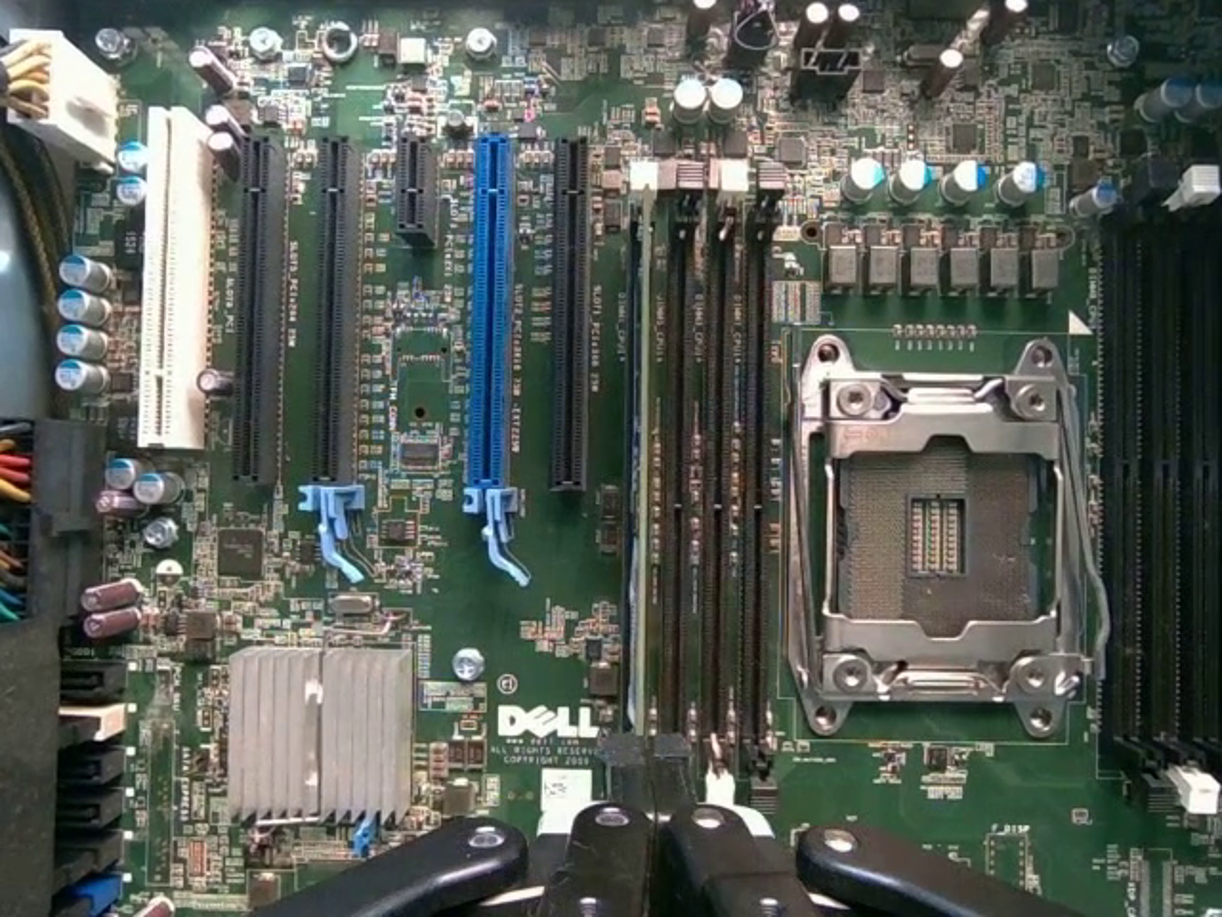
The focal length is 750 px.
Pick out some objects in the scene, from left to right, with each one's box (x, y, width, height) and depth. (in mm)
cylindrical capacitor: [53, 359, 56, 36]; 193 mm
cylindrical capacitor: [55, 325, 54, 36]; 194 mm
cylindrical capacitor: [57, 288, 54, 39]; 194 mm
cylindrical capacitor: [59, 254, 56, 40]; 194 mm
cylindrical capacitor: [80, 577, 65, 36]; 196 mm
cylindrical capacitor: [82, 608, 59, 32]; 193 mm
cylindrical capacitor: [132, 472, 53, 32]; 192 mm
white PCI slot: [137, 107, 77, 342]; 191 mm
cylindrical capacitor: [187, 46, 50, 50]; 192 mm
black PCI slot: [233, 138, 53, 347]; 192 mm
black PCI slot: [313, 138, 48, 345]; 193 mm
blue PCI slot: [464, 134, 65, 452]; 186 mm
black RAM slot: [550, 138, 40, 353]; 194 mm
cylindrical capacitor: [708, 76, 37, 50]; 192 mm
cylindrical capacitor: [840, 157, 46, 47]; 193 mm
cylindrical capacitor: [888, 159, 44, 45]; 192 mm
cylindrical capacitor: [920, 48, 44, 51]; 189 mm
cylindrical capacitor: [939, 160, 48, 46]; 192 mm
cylindrical capacitor: [1134, 76, 61, 46]; 192 mm

